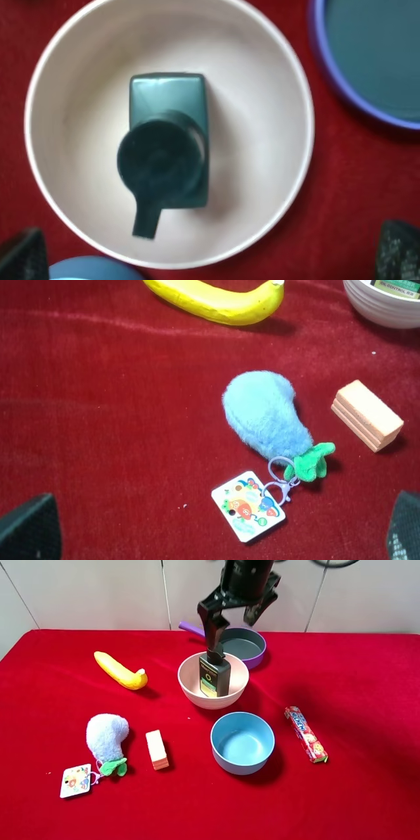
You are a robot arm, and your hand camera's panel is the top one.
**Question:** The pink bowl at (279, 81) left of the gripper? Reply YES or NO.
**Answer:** NO

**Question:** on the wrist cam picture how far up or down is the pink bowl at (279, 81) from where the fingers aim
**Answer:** On the wrist cam picture, the pink bowl at (279, 81) is away from where the fingers aim, vertically, by 14 mm up.

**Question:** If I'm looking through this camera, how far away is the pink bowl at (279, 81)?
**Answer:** From where the picture was taken, the pink bowl at (279, 81) is about 241 mm away.

